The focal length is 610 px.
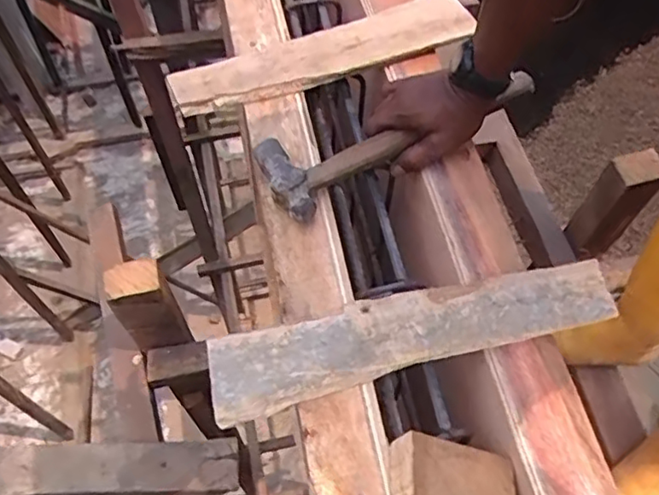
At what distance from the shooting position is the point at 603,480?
1.590 feet

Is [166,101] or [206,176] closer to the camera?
[166,101]

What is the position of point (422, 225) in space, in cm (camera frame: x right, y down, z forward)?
(10.9, -2.6, 71.1)

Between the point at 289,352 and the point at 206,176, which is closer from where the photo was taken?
the point at 289,352

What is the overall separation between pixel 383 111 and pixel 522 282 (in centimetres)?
22.6

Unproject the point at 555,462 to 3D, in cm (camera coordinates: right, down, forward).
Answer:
(18.2, 17.3, 48.8)

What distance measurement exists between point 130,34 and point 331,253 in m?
0.960

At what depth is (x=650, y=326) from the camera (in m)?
0.869

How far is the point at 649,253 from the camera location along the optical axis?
2.545ft

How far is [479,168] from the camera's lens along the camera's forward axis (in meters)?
0.640

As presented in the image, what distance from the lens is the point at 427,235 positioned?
28.07 inches

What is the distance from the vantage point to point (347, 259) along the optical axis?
1.982ft

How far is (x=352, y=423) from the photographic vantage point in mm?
506

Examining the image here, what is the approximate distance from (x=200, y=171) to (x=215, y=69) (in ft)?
5.883

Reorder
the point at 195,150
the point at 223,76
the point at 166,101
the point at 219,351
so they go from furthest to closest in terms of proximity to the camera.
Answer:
the point at 195,150 → the point at 166,101 → the point at 223,76 → the point at 219,351

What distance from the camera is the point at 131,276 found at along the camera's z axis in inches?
31.47

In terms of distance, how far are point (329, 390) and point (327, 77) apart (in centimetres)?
35.7

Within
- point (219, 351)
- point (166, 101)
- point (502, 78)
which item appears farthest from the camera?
point (166, 101)

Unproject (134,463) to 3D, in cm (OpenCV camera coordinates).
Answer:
(-26.6, 29.5, 82.8)

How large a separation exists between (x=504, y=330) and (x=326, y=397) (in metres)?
0.164

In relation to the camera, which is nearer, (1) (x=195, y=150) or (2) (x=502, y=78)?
(2) (x=502, y=78)

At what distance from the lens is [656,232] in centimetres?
76.0

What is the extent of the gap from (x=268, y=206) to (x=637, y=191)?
0.537 metres
